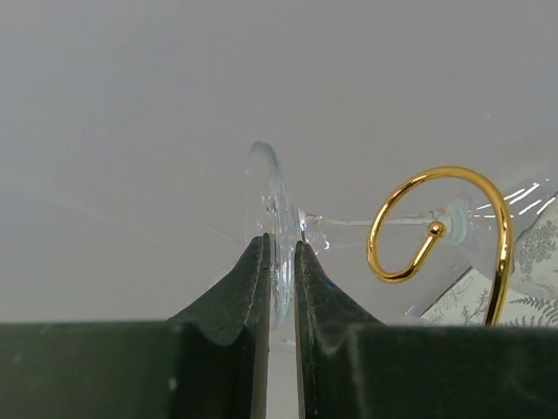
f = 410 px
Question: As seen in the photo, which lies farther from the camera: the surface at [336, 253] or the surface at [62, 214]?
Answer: surface at [336, 253]

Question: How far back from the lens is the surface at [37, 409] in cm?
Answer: 3.0

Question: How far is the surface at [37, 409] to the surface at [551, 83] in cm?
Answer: 49.1

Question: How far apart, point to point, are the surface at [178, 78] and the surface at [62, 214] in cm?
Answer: 16.1

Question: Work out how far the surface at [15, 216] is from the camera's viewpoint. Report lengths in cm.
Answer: 35.8

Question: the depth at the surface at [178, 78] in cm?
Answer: 32.3

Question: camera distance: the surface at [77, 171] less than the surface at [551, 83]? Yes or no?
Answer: yes

